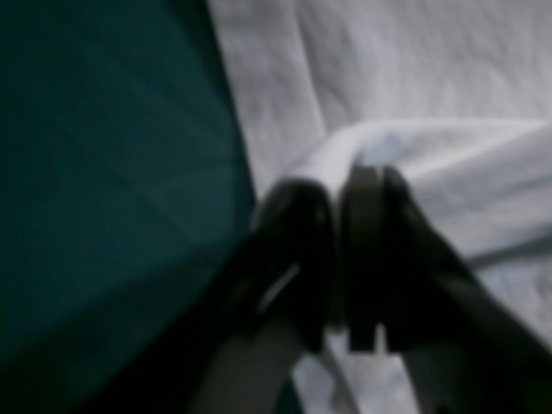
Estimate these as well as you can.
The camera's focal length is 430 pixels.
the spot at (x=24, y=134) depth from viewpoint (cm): 15.4
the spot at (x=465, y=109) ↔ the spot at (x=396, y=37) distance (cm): 3.7
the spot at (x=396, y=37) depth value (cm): 15.7
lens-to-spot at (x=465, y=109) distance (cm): 15.5
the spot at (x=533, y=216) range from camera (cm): 15.1
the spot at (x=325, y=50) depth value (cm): 15.6
